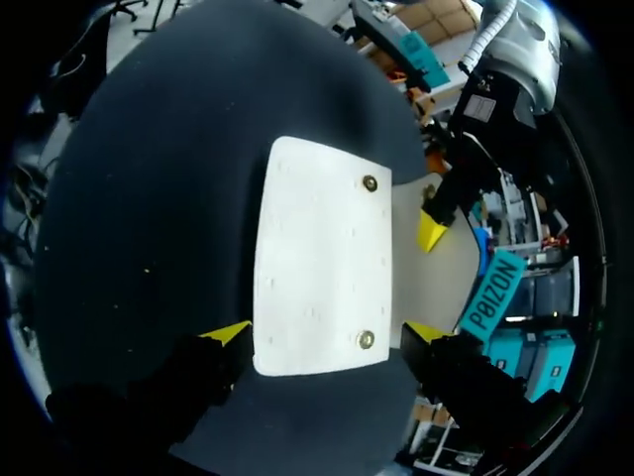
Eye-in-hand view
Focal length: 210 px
### For my depth test, please say which of the spot at pixel column 409, row 359 and the spot at pixel column 189, row 138 is the farther object.
The spot at pixel column 189, row 138

### Checking: how far is the spot at pixel column 192, row 195 from my camera right now?
157 millimetres

### Distance from camera: which is greater, the spot at pixel column 361, row 383 or the spot at pixel column 316, row 206?
The spot at pixel column 361, row 383

### From this vantage point, how far off is the spot at pixel column 198, row 267?
158 millimetres

### The spot at pixel column 192, row 195 from the spot at pixel column 198, row 267, distance?
64 millimetres

### Tell me how far into the scene the spot at pixel column 451, row 210 sits, measured from the camera.
165 millimetres

### If you stretched a string from the spot at pixel column 409, row 359 straight to the spot at pixel column 451, row 210, how long would it be?
135 millimetres

